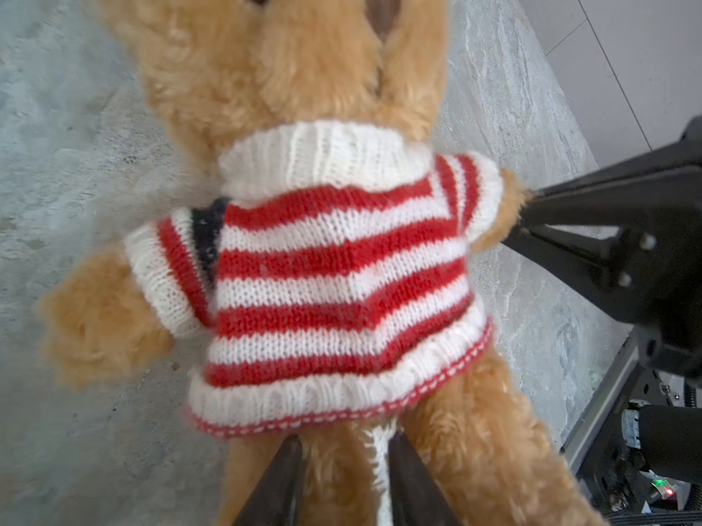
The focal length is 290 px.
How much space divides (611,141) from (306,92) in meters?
0.623

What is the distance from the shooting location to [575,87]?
1.699ft

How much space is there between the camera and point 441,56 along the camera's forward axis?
10.7cm

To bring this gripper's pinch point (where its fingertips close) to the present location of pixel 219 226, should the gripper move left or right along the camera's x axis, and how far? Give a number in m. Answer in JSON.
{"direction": "left", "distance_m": 0.041}

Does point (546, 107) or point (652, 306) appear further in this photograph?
point (546, 107)

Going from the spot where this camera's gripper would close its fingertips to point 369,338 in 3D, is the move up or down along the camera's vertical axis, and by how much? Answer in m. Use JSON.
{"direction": "up", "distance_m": 0.036}

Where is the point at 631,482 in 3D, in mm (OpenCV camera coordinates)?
(268, 196, 275)

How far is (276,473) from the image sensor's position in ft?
0.233

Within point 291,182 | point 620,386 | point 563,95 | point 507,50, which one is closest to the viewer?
point 291,182

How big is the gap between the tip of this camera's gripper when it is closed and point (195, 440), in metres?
0.093

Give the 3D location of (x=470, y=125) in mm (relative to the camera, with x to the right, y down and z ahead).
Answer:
(132, -141, 335)

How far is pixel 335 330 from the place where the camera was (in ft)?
0.271

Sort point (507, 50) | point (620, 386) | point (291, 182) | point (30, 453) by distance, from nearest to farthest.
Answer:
point (291, 182) → point (30, 453) → point (620, 386) → point (507, 50)

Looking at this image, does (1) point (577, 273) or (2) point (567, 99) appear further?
(2) point (567, 99)

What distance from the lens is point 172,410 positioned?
0.139m

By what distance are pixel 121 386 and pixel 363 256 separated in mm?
134

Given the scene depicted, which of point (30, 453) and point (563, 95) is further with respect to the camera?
point (563, 95)

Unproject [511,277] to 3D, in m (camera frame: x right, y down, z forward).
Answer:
(0.161, 0.015, 0.298)

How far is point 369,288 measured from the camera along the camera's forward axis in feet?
0.275

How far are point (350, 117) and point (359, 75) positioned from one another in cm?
1.2

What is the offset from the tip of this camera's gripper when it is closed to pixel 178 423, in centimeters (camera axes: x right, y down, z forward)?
(-8.2, 1.8, 4.8)

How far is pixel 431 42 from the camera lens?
10.1 cm

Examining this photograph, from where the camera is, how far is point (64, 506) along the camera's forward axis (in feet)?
0.372

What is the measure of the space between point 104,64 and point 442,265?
214 mm

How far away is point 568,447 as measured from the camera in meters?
0.270

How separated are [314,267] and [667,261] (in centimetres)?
14.4
